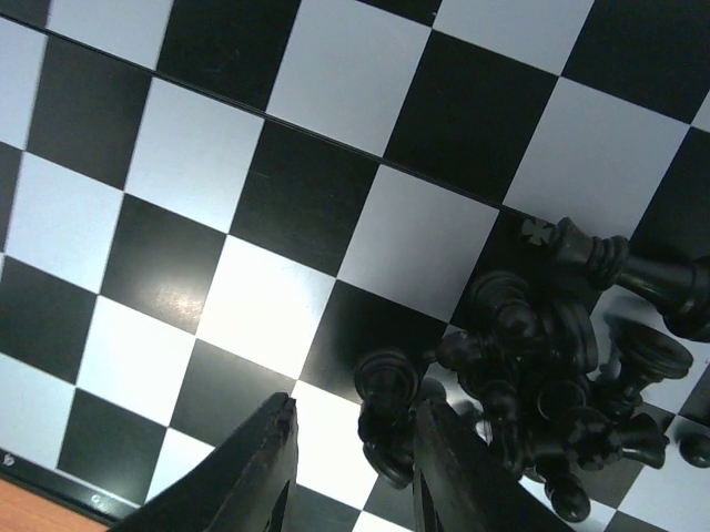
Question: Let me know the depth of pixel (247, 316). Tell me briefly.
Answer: That's 4.7 inches.

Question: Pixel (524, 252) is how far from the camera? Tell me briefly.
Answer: Looks like 4.2 inches.

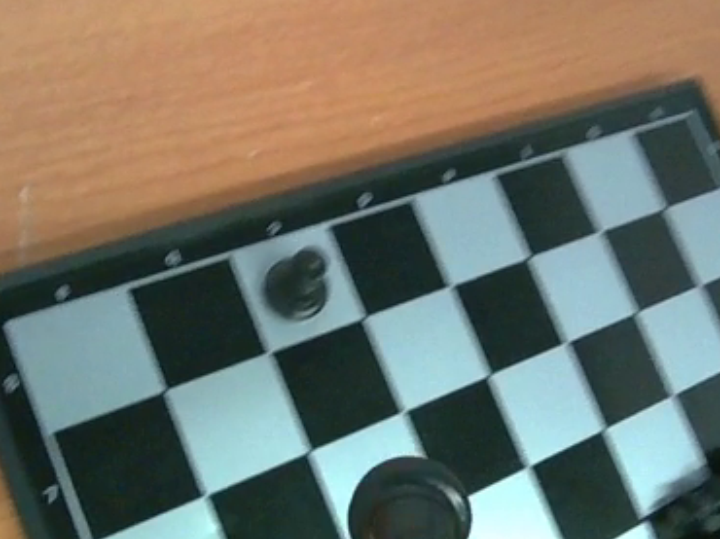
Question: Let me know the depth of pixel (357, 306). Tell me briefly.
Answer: That's 9.4 inches.

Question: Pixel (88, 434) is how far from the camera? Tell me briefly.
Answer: Looks like 8.2 inches.

